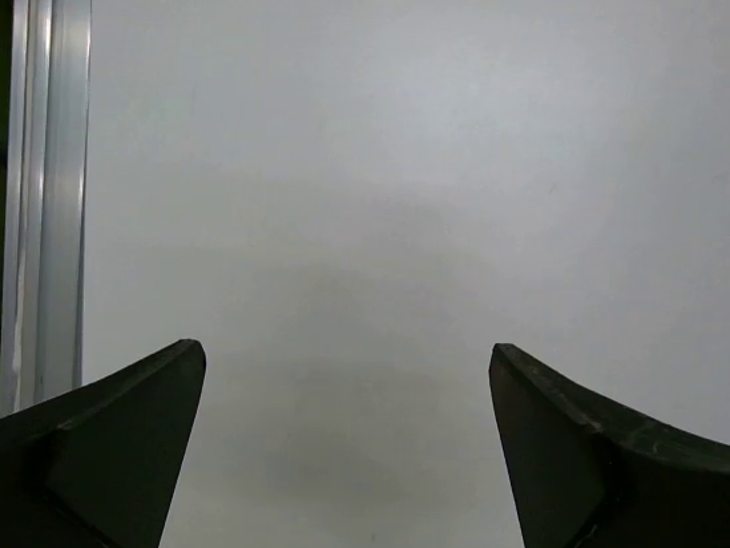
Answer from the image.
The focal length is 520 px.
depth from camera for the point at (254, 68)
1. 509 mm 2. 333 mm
2

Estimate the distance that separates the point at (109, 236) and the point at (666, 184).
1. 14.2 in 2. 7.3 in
1

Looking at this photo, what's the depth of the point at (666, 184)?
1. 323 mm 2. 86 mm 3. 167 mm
1

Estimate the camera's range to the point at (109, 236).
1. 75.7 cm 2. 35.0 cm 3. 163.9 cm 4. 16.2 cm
2

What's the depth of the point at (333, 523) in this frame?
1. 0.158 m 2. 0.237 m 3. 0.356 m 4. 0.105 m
3

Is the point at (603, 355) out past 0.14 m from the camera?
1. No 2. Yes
2

